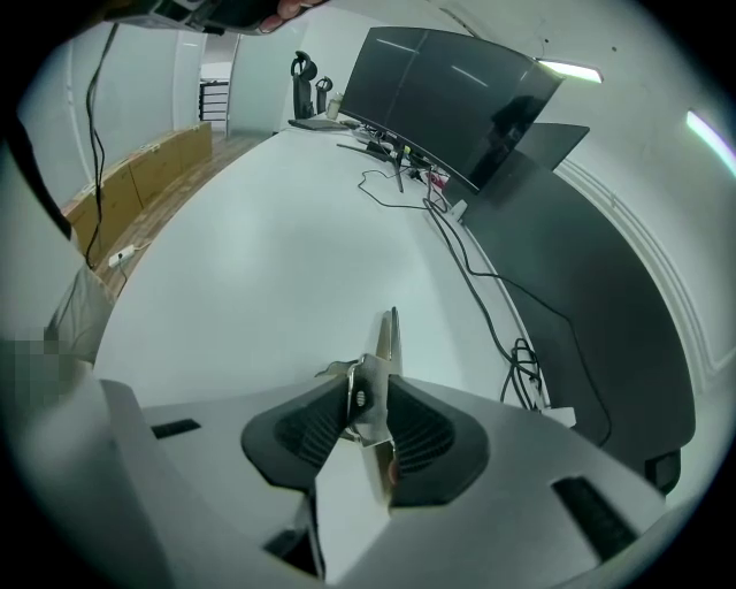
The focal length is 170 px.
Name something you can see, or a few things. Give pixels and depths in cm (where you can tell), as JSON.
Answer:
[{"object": "metal clip", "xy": [388, 342]}, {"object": "white desk", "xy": [266, 266], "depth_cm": 16.6}]

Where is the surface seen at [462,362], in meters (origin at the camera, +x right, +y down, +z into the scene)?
(0.118, 0.088, 0.189)

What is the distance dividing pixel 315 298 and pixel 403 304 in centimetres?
10.2

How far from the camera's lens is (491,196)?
35.1 cm

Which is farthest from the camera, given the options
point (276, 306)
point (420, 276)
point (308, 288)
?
point (420, 276)

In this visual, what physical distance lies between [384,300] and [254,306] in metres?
0.14

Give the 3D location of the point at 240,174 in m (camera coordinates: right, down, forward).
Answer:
(-0.228, -0.213, 0.237)

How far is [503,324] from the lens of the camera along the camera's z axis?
0.27 meters

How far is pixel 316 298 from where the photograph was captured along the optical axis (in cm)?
16.9

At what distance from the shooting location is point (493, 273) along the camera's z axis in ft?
1.16

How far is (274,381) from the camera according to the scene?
0.12 m

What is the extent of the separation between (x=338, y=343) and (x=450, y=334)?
14.4 centimetres

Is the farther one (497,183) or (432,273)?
(497,183)

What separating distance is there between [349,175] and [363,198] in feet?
0.35

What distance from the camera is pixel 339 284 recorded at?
0.19 meters

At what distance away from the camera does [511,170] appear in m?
0.29

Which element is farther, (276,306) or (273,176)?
(273,176)

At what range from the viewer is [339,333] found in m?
0.16
